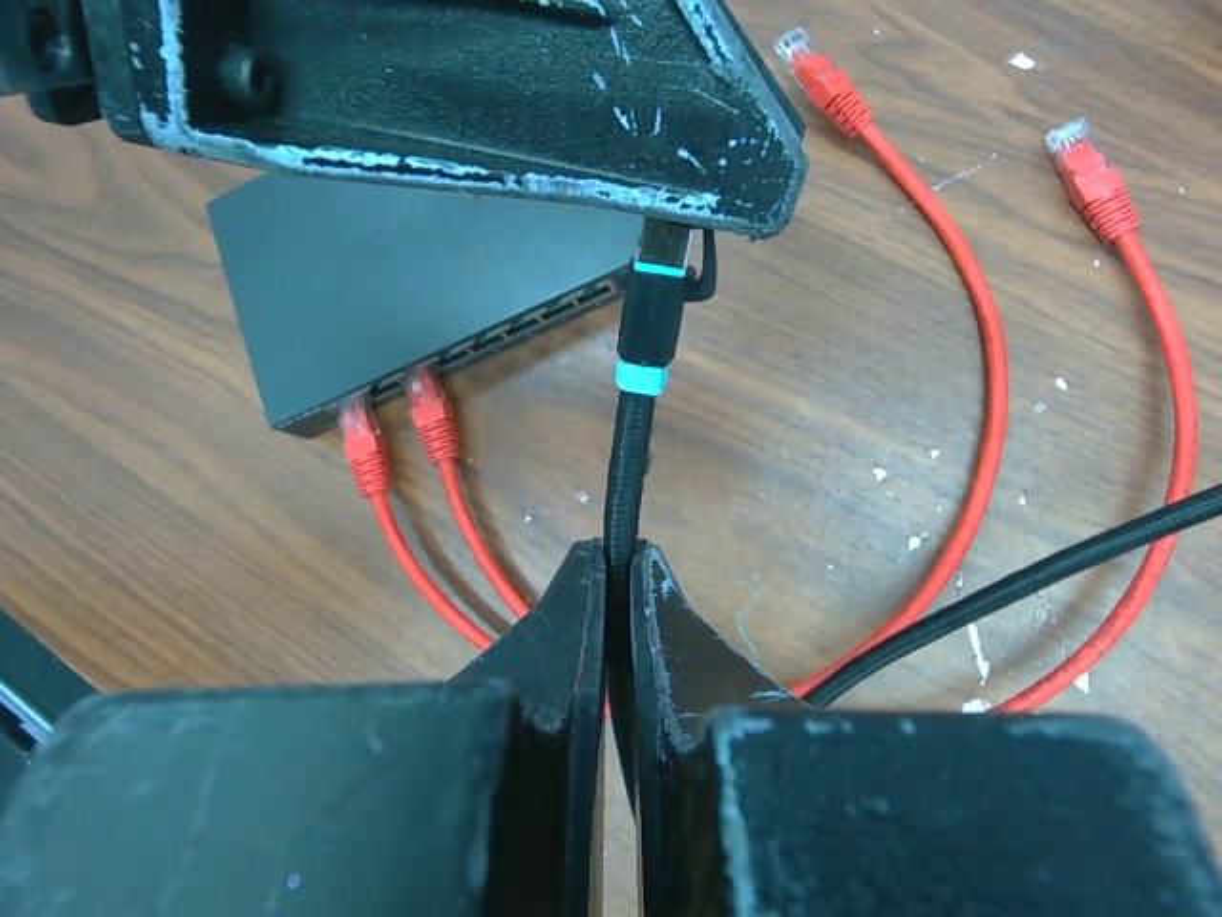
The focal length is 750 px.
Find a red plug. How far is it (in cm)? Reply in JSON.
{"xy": [1096, 190], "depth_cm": 24.9}
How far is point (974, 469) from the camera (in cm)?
25.4
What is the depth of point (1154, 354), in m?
0.248
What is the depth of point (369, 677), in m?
0.283
